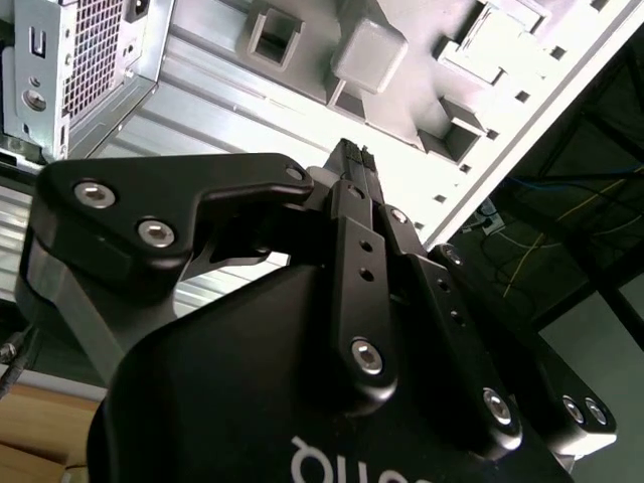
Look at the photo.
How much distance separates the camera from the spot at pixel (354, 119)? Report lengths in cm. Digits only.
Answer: 31.0
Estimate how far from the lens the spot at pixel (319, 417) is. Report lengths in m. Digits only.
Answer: 0.065
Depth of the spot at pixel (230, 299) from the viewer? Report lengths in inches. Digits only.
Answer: 3.0
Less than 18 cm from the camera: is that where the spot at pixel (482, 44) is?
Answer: no
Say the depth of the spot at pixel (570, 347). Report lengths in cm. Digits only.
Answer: 169.4
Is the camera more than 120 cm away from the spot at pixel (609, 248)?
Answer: yes
